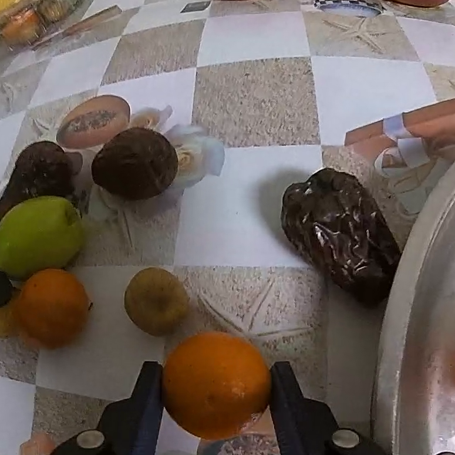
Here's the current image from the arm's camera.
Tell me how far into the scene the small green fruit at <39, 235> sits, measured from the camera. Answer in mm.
That's 146 mm.

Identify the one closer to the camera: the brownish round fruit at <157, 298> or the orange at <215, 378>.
The orange, by the look of it.

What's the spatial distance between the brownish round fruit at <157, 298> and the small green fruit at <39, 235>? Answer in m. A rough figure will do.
About 0.06 m apart.

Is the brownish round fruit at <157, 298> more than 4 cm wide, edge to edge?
nope

